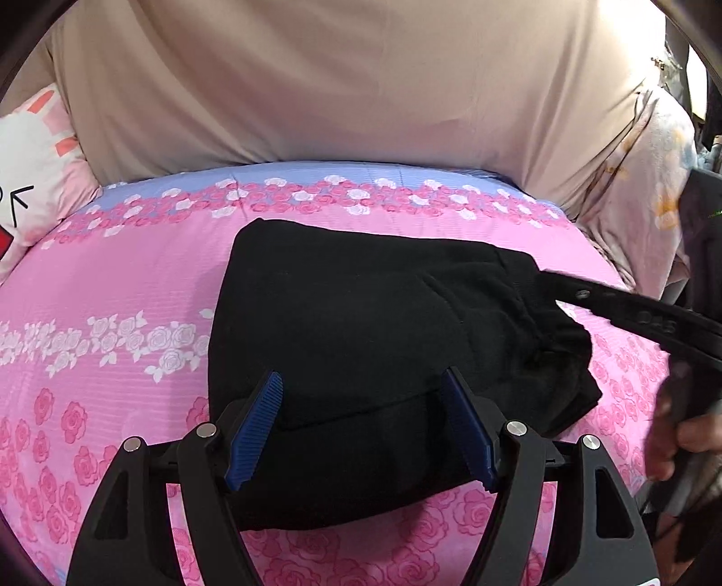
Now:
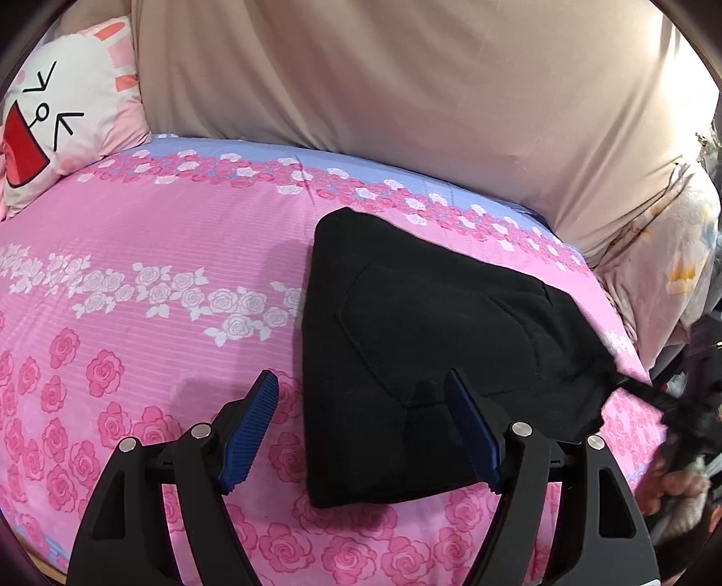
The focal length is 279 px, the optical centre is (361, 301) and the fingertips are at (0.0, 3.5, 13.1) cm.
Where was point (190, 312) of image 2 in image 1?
[132, 355]
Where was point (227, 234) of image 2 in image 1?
[163, 272]
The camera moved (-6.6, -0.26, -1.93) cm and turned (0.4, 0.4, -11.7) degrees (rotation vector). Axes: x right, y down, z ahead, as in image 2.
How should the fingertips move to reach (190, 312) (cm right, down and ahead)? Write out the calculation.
In image 1: (132, 355)
Lens distortion: too large to triangulate
Estimated depth ≈ 19.6 cm
Right of the camera ≈ -14.0 cm
Down from the camera ≈ 0.9 cm
Offset = (right, down, depth) - fingertips = (-14.0, 0.9, 19.6) - (0.0, 3.5, 13.1) = (-14.0, -2.6, 6.5) cm
Would closing now pinch that exact spot? no
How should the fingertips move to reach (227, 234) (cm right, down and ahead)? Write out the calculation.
In image 1: (163, 272)
Lens distortion: too large to triangulate
Estimated depth ≈ 26.8 cm
Right of the camera ≈ -14.4 cm
Down from the camera ≈ -7.3 cm
Offset = (right, down, depth) - fingertips = (-14.4, -7.3, 26.8) - (0.0, 3.5, 13.1) = (-14.4, -10.8, 13.7) cm
Would closing now pinch that exact spot? no
